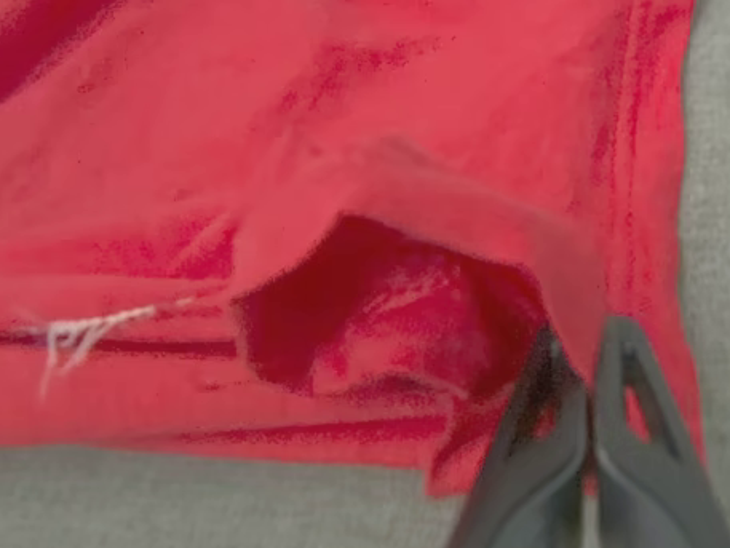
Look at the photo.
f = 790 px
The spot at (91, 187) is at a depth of 230 mm.
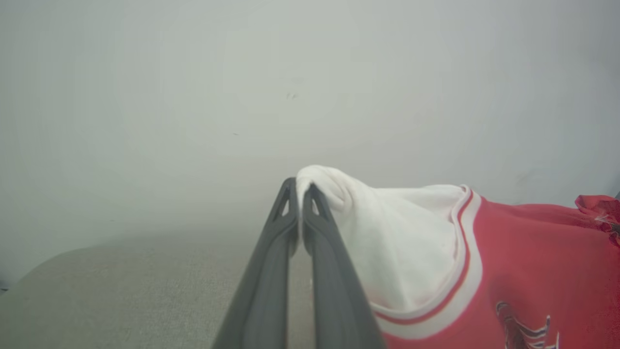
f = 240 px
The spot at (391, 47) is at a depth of 468 mm.
